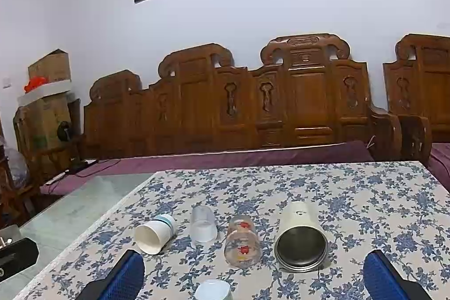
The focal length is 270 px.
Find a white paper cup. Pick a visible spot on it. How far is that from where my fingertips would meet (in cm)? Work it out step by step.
Where the fingertips would meet: at (255, 252), depth ~ 12.9 cm
White paper cup: at (153, 234), depth ~ 52.0 cm
Ahead = object depth - fingertip depth = 52.0 - 12.9 = 39.1 cm
Right of the fingertips ~ -20.5 cm
Down from the fingertips ~ 7.8 cm
Straight-line distance = sqrt(ahead**2 + right**2 + down**2) = sqrt(39.1**2 + (-20.5)**2 + 7.8**2) = 44.8 cm
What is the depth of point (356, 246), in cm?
48.2
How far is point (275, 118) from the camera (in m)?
1.55
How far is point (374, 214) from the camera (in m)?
0.57
